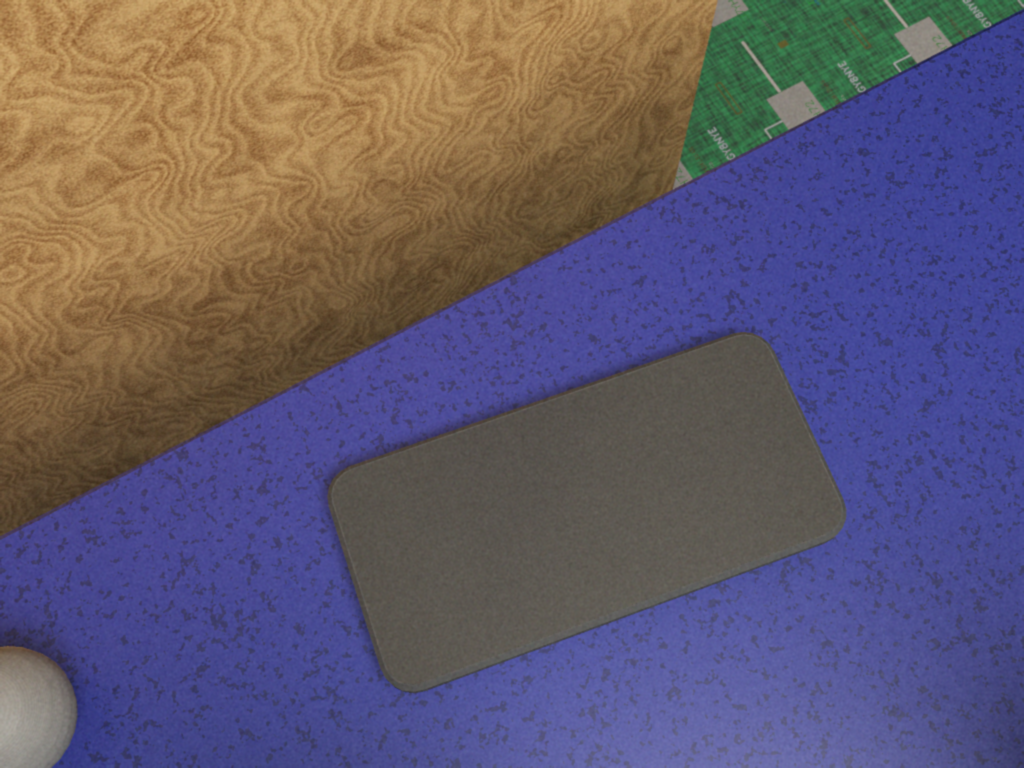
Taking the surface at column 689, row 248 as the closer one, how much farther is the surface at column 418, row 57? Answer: Approx. 19.1 centimetres.
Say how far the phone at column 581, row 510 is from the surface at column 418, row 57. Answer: Approx. 31.5 centimetres.
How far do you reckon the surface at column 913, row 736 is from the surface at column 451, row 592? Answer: Approx. 14.5 centimetres.
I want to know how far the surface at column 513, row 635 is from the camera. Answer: Approx. 36.8 centimetres.
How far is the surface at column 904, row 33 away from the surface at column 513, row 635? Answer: Approx. 127.5 centimetres.
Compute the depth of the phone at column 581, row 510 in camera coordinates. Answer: Approx. 38.1 centimetres.
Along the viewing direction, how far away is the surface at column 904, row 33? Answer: Approx. 144.9 centimetres.
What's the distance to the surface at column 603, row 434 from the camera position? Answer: Approx. 39.0 centimetres.
